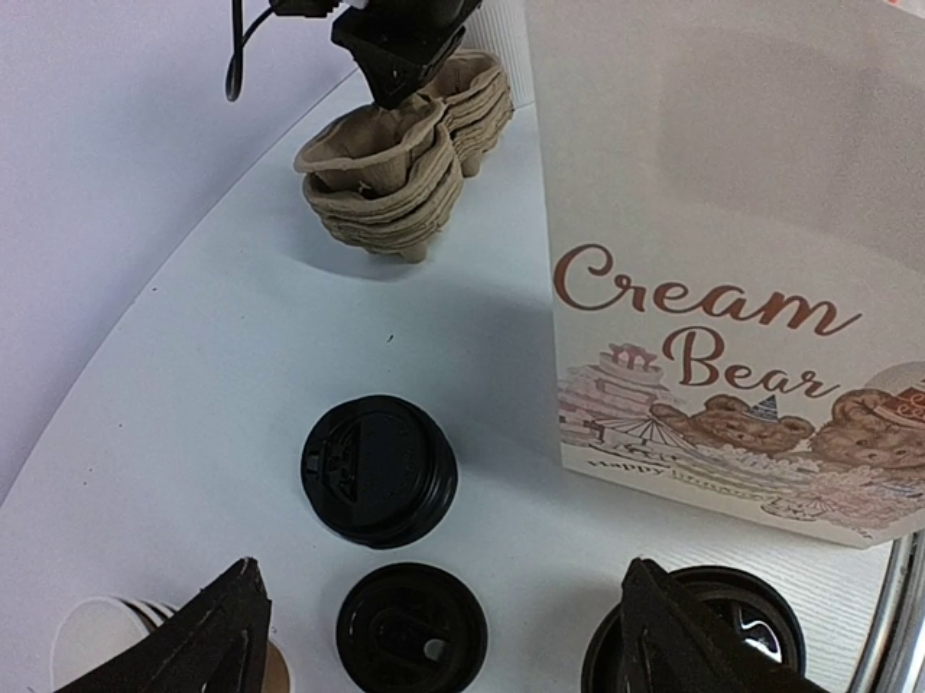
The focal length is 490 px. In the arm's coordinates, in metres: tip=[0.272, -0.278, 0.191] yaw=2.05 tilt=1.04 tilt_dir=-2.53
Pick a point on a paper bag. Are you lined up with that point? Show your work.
Paper bag: pixel (733, 143)
Where the gripper would land if it went straight down: (522, 613)
Gap right in the image ≈ 0.067 m
Gap up in the image ≈ 0.066 m
Image right, in the arm's axes = (cos(yaw), sin(yaw)) = (cos(2.05), sin(2.05)) = (-0.461, 0.887)
Image up, in the arm's axes = (-sin(yaw), cos(yaw)) = (-0.887, -0.461)
Move = gap right × image right + gap up × image up = 0.067 × (-0.461, 0.887) + 0.066 × (-0.887, -0.461) = (-0.089, 0.029) m
Target = tip + move = (0.272, -0.278) + (-0.089, 0.029) = (0.183, -0.249) m
Distance to move = √((-0.089)² + 0.029²) = 0.094 m
Lined up (within 0.02 m)? 0.094 ≥ 0.02, so no
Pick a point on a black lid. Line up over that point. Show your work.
Black lid: pixel (412, 628)
Where the gripper would land if it went straight down: (522, 613)
Gap right in the image ≈ -0.060 m
Gap up in the image ≈ -0.008 m
Image right, in the arm's axes = (cos(yaw), sin(yaw)) = (cos(2.05), sin(2.05)) = (-0.461, 0.887)
Image up, in the arm's axes = (-sin(yaw), cos(yaw)) = (-0.887, -0.461)
Move = gap right × image right + gap up × image up = -0.060 × (-0.461, 0.887) + (-0.008) × (-0.887, -0.461) = (0.035, -0.050) m
Target = tip + move = (0.272, -0.278) + (0.035, -0.050) = (0.307, -0.328) m
Distance to move = √(0.035² + (-0.050)²) = 0.061 m
Lined up before the move (within 0.02 m)? 0.061 ≥ 0.02, so no
